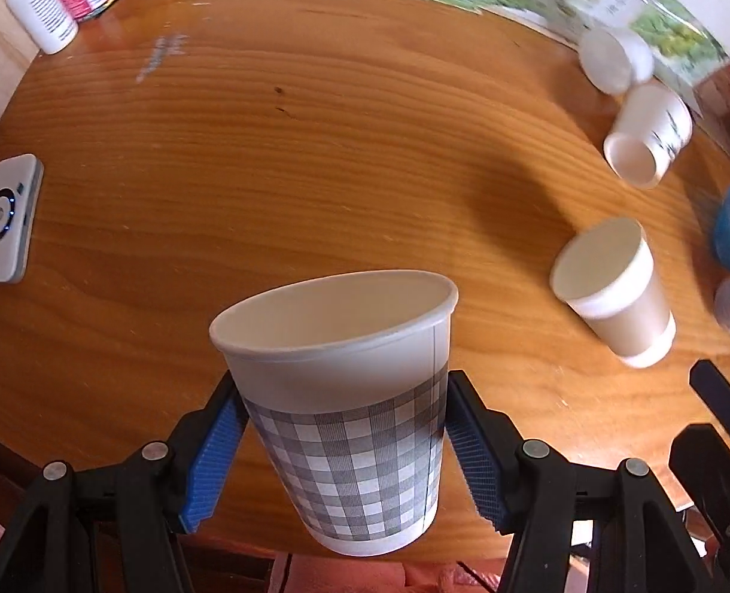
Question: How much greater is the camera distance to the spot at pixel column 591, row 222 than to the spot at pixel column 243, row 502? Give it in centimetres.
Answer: 5.5 cm

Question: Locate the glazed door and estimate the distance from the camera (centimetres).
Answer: No glazed door in this image

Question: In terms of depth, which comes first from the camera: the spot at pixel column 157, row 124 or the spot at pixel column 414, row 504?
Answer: The spot at pixel column 414, row 504

